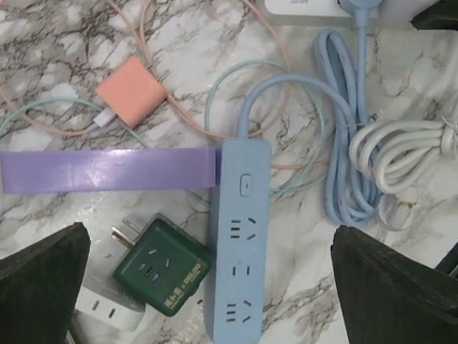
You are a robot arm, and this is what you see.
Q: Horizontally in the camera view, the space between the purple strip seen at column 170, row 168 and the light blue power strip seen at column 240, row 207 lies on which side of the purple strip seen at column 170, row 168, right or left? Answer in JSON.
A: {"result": "right"}
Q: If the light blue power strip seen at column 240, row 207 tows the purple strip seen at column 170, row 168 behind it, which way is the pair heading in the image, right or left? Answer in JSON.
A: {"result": "right"}
